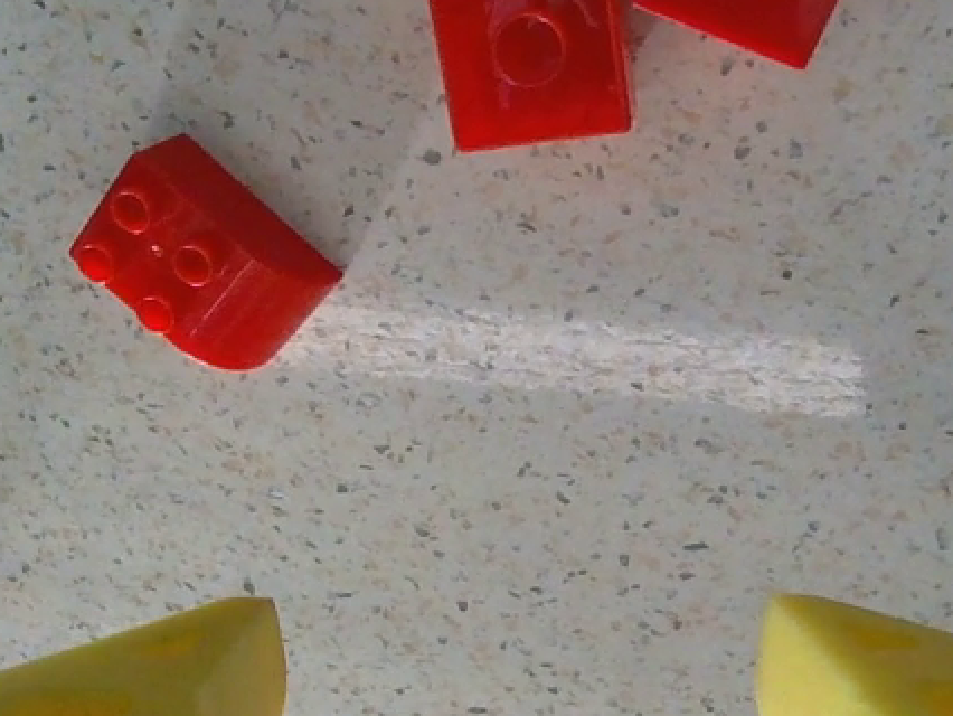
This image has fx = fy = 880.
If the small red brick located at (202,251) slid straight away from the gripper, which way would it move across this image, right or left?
left
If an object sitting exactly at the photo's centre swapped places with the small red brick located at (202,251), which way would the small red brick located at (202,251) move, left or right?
right
